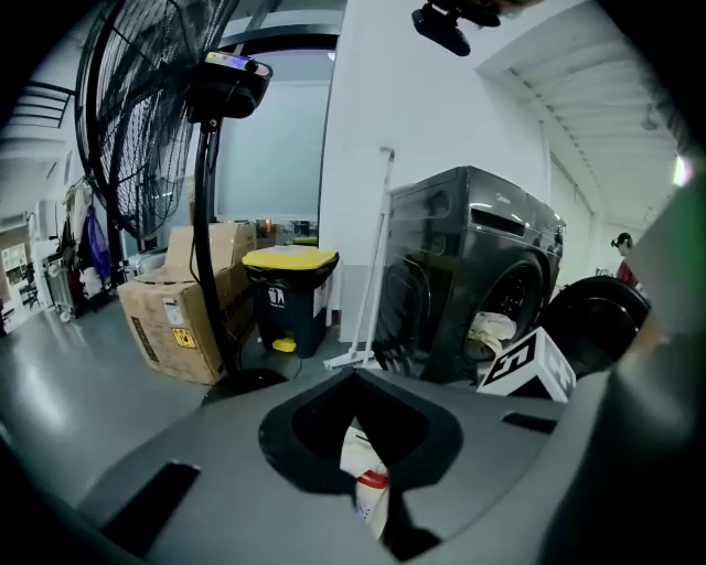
Input: how far away is the yellow-lidded bin near 290,291 from the camera in this shot
A) 27.9 inches B) 61.2 inches
Output: A
Input: how far away is the cream cloth near 493,330 from the camera in this shot
A) 20.3 inches B) 11.0 inches C) 5.9 inches D) 37.6 inches
Output: A
Input: Which is the more faraway one, the dark washing machine near 473,265 or the spot at pixel 307,361?
A) the dark washing machine near 473,265 B) the spot at pixel 307,361
Output: B
Input: What's the range from the camera to the spot at pixel 246,202?
A) 10.8 inches B) 44.2 inches C) 21.8 inches
Output: B
